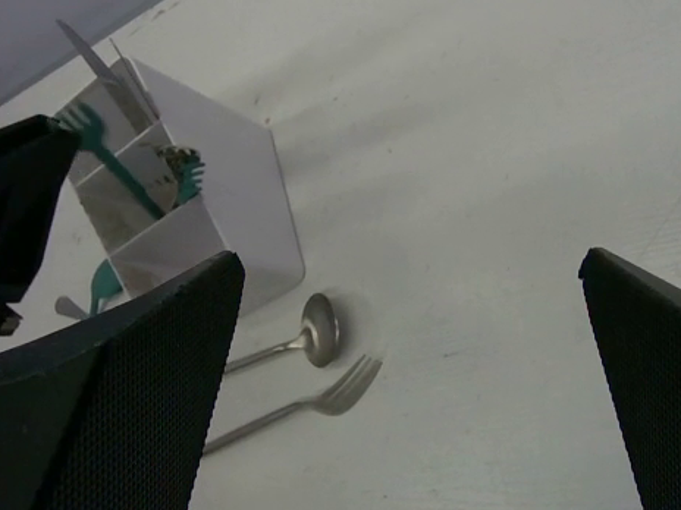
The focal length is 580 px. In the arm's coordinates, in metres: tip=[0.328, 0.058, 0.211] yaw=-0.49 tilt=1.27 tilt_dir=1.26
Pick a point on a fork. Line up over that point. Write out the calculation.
Fork: at (339, 399)
Going straight down, the gripper lands at: (607, 321)
Gap right in the image ≈ -0.178 m
Gap up in the image ≈ -0.040 m
Image right, in the arm's axes = (cos(yaw), sin(yaw)) = (cos(-0.49), sin(-0.49)) = (0.882, -0.471)
Image up, in the arm's axes = (-sin(yaw), cos(yaw)) = (0.471, 0.882)
Move = gap right × image right + gap up × image up = -0.178 × (0.882, -0.471) + (-0.040) × (0.471, 0.882) = (-0.176, 0.049) m
Goal = tip + move = (0.328, 0.058) + (-0.176, 0.049) = (0.152, 0.107) m
Distance to move = √((-0.176)² + 0.049²) = 0.183 m
Lined up to begin with (within 0.02 m)? 0.183 ≥ 0.02, so no
